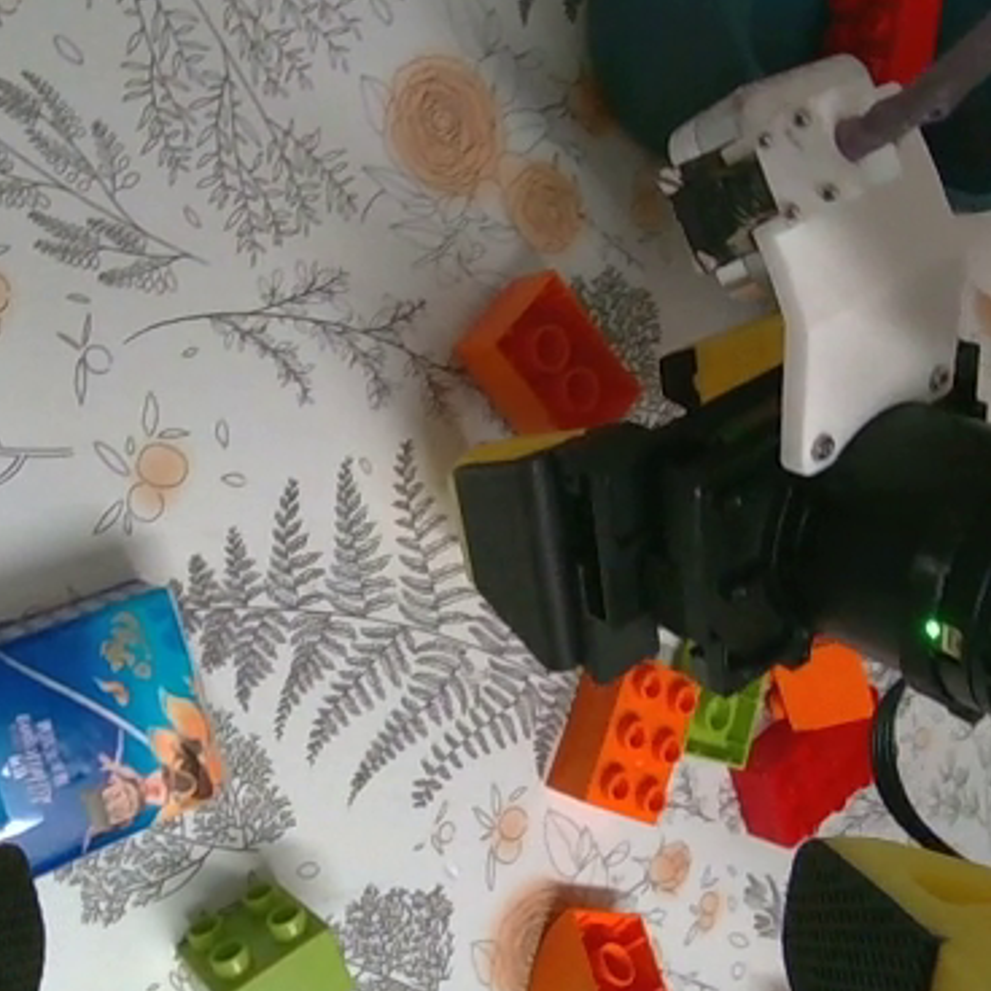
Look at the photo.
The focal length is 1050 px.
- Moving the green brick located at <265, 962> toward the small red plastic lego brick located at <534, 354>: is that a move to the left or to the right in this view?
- Right
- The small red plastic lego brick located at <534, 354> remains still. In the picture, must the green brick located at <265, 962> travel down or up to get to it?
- Up
